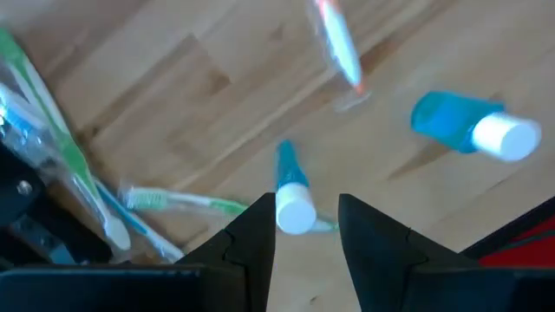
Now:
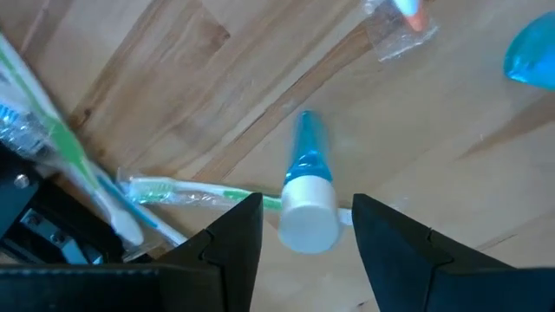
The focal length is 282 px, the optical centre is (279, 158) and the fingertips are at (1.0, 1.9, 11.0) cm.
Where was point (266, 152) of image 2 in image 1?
[249, 172]
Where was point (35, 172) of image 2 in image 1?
[39, 180]
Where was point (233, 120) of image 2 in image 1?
[224, 145]
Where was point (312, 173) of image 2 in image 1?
[298, 183]
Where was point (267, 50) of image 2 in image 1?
[257, 96]
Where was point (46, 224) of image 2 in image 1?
[38, 228]
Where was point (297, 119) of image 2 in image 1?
[278, 145]
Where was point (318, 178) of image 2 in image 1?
[301, 185]
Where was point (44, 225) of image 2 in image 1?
[36, 230]
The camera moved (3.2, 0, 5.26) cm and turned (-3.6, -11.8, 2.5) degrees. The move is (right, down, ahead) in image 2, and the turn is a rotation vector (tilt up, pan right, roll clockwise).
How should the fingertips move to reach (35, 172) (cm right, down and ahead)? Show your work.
Match in image 1: (39, 180)
Lens distortion: small
With the camera's turn undone = (39, 180) rotated by (3.6, 11.8, -2.5) degrees = (126, 168)
Shift in x = 126 − 35 = 91 px
Pixels from centre = 126 − 279 = -153 px
Depth = (focal length × move right − pixels from centre × move ahead) ÷ shift = (282 × 3.2 − (-153) × 5.26) ÷ 91 = (902.4 − (-804.78)) ÷ 91 = 1707.18 ÷ 91 = 18.8 cm
Right of the camera ≈ -16.5 cm
Down from the camera ≈ 1.0 cm
Offset = (right, down, depth) − fingertips = (-16.5, 1.0, 18.8) − (1.0, 1.9, 11.0) = (-17.5, -0.9, 7.8) cm
Is that point where the fingertips would close? no
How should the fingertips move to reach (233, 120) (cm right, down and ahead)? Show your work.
Match in image 1: (224, 145)
Lens distortion: small
With the camera's turn undone = (224, 145) rotated by (3.6, 11.8, -2.5) degrees = (282, 129)
Shift in x = 282 − 233 = 49 px
Pixels from centre = 282 − 279 = 3 px
Depth = (focal length × move right − pixels from centre × move ahead) ÷ shift = (282 × 3.2 − 3 × 5.26) ÷ 49 = (902.4 − 15.78) ÷ 49 = 886.62 ÷ 49 = 18.1 cm
Right of the camera = (x − centre x) × depth ÷ focal length = (233 − 279) × 18.1 ÷ 282 = -3.0 cm
Down from the camera = (y − centre y) × depth ÷ focal length = (120 − 158) × 18.1 ÷ 282 = -2.4 cm
Offset = (right, down, depth) − fingertips = (-3.0, -2.4, 18.1) − (1.0, 1.9, 11.0) = (-4.0, -4.3, 7.1) cm
Is that point where the fingertips would close? no
